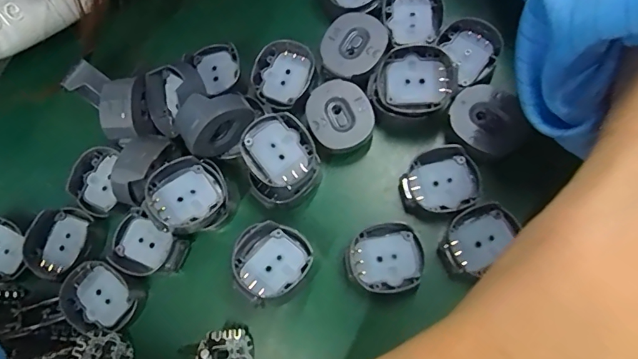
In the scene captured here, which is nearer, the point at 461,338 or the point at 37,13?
the point at 461,338

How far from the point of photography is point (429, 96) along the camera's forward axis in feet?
0.542

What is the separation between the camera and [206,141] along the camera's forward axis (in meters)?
0.165

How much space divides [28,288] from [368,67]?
6.59 inches

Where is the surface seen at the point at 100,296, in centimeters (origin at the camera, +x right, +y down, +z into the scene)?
(-8.5, 4.5, 17.2)

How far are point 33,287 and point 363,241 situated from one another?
5.49 inches

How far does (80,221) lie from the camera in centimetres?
18.1

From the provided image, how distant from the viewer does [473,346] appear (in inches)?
3.28

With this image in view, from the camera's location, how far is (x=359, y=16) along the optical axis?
178mm

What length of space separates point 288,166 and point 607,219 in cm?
10.7

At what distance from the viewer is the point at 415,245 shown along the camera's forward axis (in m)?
0.163

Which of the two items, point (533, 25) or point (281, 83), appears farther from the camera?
point (281, 83)

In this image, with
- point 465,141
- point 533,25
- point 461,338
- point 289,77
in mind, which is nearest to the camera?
point 461,338

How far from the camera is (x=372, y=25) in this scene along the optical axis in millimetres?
179

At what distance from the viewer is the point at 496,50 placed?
176 mm

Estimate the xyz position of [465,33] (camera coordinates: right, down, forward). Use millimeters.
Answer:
(59, -59, 180)

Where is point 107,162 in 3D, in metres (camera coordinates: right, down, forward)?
(-0.089, -0.007, 0.186)

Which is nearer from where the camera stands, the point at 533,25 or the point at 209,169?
the point at 533,25

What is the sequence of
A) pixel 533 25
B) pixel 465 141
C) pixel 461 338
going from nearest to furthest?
1. pixel 461 338
2. pixel 533 25
3. pixel 465 141

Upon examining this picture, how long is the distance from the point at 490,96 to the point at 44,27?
185 millimetres

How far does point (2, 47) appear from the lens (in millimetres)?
185

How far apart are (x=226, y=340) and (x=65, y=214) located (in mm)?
86

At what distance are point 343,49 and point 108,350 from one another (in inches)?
5.75
